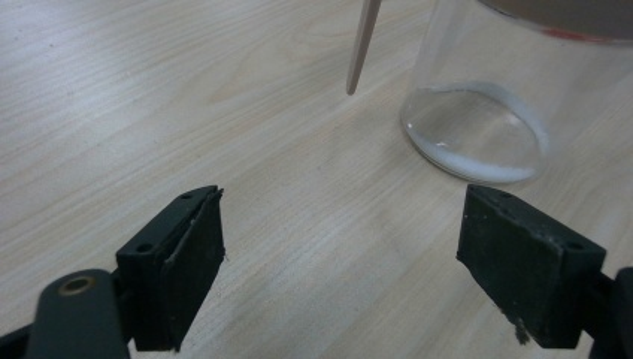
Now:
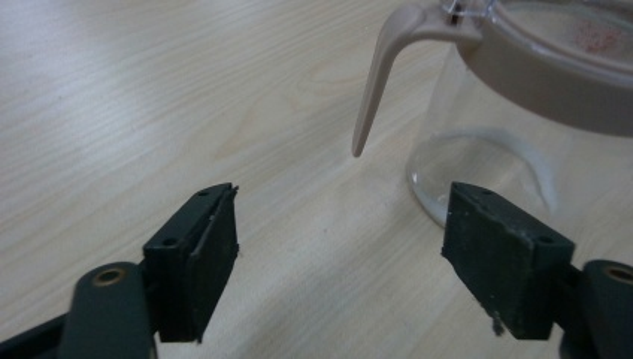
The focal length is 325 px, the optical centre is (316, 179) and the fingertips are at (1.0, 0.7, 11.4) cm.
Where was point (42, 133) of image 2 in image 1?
[33, 78]
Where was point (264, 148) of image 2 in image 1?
[259, 94]
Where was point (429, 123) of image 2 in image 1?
[421, 76]
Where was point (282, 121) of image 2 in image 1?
[278, 70]
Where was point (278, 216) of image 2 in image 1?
[273, 153]
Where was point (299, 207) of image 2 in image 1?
[293, 146]
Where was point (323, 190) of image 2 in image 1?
[318, 131]
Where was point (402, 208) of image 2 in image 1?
[396, 148]
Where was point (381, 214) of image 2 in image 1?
[375, 154]
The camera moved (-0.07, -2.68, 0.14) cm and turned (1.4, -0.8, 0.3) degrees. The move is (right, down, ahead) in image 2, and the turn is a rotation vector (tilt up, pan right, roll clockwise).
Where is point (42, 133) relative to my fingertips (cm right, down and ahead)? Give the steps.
Match in image 1: (33, 78)
Lens distortion: small
With the camera's turn undone = (33, 78) rotated by (-1.4, 0.8, -0.3) degrees = (42, 89)
Disparity in y = 89 - 133 = -44 px
Pixels from centre = 89 - 179 = -90 px
Depth = (focal length * move down - pixels from centre * move ahead) / disparity = (325 * (-2.68) - (-90) * 0.14) / (-44) = (-871 - (-12.6)) / (-44) = -858.4 / (-44) = 19.5 cm
Right of the camera: about -16.6 cm
Down from the camera: about -2.8 cm
From the fingertips = (right, down, depth) - fingertips = (-16.6, -2.8, 19.5) - (1.0, 0.7, 11.4) = (-17.6, -3.5, 8.1) cm
Would closing now pinch that exact spot? no
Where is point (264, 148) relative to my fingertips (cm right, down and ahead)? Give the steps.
Match in image 1: (259, 94)
Lens distortion: small
With the camera's turn undone = (259, 94) rotated by (-1.4, 0.8, -0.3) degrees = (264, 103)
Disparity in y = 103 - 148 = -45 px
Pixels from centre = 103 - 179 = -76 px
Depth = (focal length * move down - pixels from centre * move ahead) / disparity = (325 * (-2.68) - (-76) * 0.14) / (-45) = (-871 - (-10.64)) / (-45) = -860.36 / (-45) = 19.1 cm
Right of the camera = (x - centre x) * depth / focal length = (264 - 316) * 19.1 / 325 = -3.1 cm
Down from the camera = (y - centre y) * depth / focal length = (148 - 179) * 19.1 / 325 = -1.8 cm
From the fingertips = (right, down, depth) - fingertips = (-3.1, -1.8, 19.1) - (1.0, 0.7, 11.4) = (-4.1, -2.5, 7.7) cm
Would closing now pinch that exact spot? no
